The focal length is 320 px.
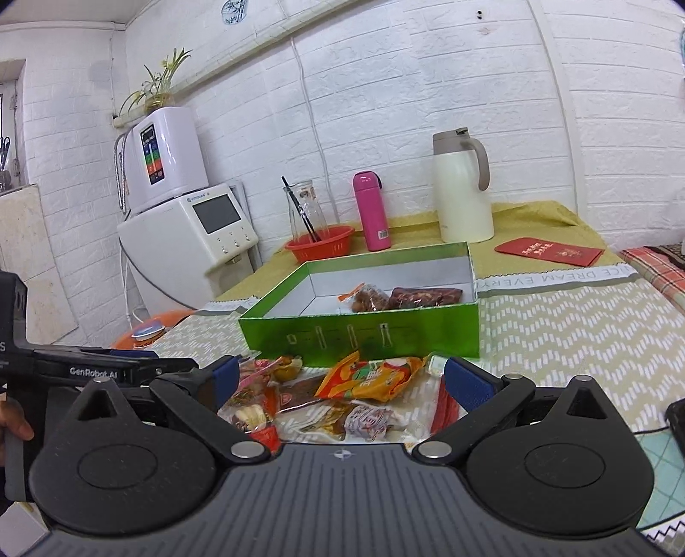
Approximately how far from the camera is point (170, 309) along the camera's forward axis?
3.162ft

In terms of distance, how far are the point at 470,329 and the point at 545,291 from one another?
19.8 cm

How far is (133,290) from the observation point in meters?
1.033

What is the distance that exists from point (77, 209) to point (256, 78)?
78.6cm

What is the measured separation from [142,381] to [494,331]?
356mm

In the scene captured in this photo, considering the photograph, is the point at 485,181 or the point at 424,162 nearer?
the point at 485,181

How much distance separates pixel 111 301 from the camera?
0.956 m

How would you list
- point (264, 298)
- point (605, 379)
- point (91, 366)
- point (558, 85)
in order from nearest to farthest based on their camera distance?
1. point (91, 366)
2. point (605, 379)
3. point (264, 298)
4. point (558, 85)

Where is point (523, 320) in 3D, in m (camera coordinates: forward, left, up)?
(0.345, -0.220, -0.051)

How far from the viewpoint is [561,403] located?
2.68 inches

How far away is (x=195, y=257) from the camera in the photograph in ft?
2.727

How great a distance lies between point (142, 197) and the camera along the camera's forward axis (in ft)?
2.806

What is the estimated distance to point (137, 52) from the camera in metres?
0.913

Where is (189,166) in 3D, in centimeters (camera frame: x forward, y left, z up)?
(84.0, 46.6, 33.8)

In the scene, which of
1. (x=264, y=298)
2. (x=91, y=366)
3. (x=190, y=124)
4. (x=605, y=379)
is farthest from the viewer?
(x=190, y=124)

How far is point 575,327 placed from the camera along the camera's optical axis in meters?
0.294

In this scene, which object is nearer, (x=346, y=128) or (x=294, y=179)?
(x=346, y=128)

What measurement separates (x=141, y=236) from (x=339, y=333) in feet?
2.884

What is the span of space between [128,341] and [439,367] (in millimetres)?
911

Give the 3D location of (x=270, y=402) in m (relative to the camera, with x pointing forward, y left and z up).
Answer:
(0.311, 0.077, -0.130)

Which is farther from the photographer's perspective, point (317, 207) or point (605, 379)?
point (317, 207)

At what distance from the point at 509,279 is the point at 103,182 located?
1336 mm

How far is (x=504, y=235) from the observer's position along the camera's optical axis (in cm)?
68.1
